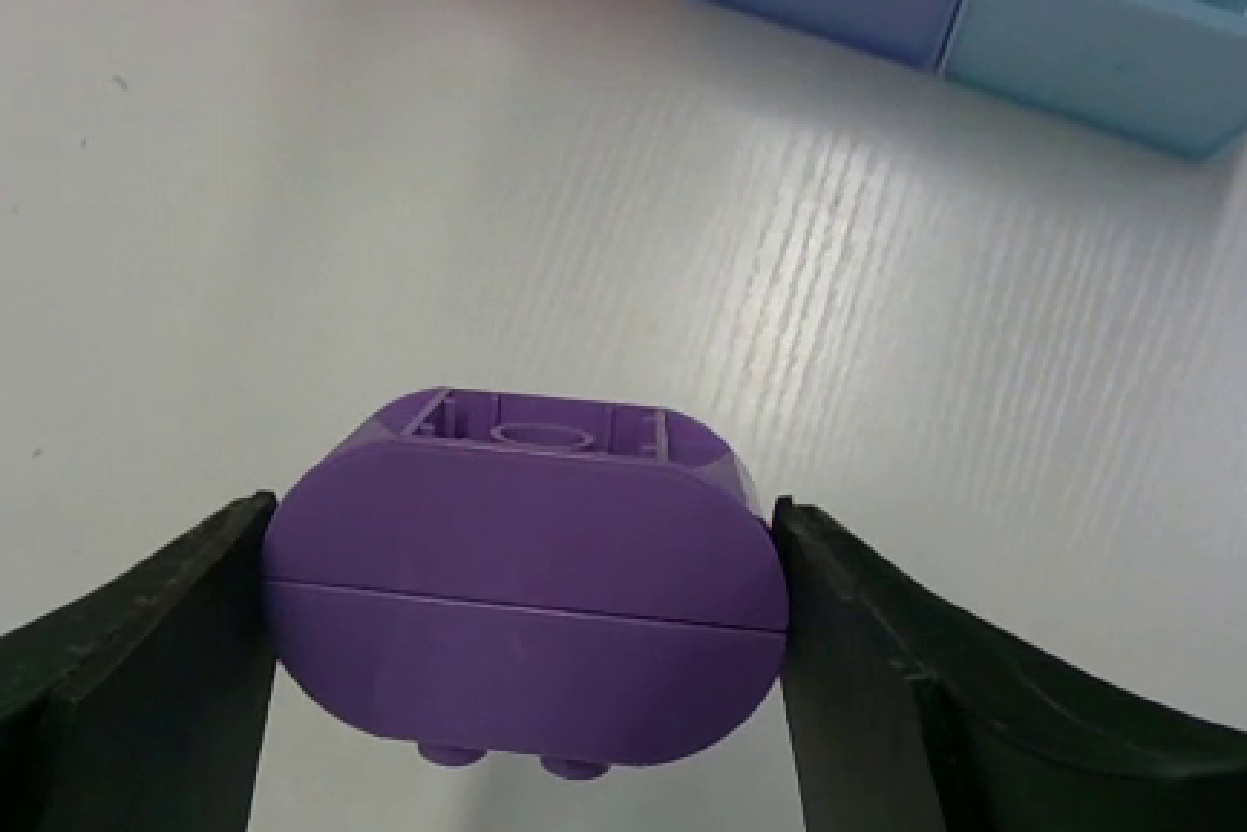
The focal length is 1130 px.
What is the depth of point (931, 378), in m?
0.298
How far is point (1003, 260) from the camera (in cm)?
29.8
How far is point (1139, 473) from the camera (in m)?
0.287
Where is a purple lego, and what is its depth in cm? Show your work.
Position in the image: (505, 574)
Opposite edges: (266, 558), (785, 610)
Size in pixels = sqrt((785 - 266)^2 + (610 - 558)^2) = 522 px
Physical size: about 6.1 cm
Depth = focal length * physical size / size in pixels = 1130 * 6.1 / 522 = 13.2 cm
